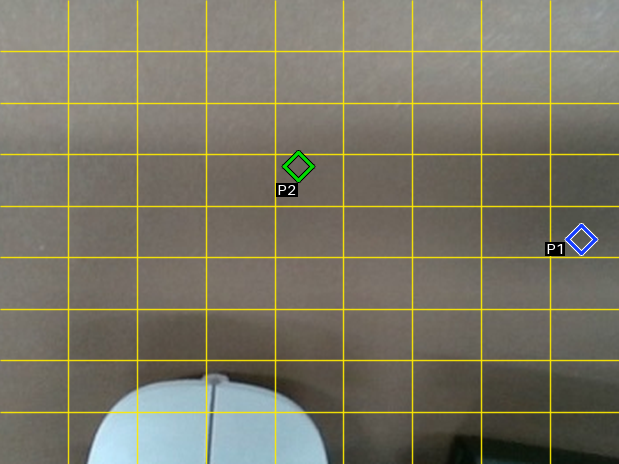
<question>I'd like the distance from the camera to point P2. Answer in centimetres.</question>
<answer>15.2</answer>
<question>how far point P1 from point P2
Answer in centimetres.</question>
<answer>6.5</answer>
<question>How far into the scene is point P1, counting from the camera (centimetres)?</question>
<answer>15.8</answer>
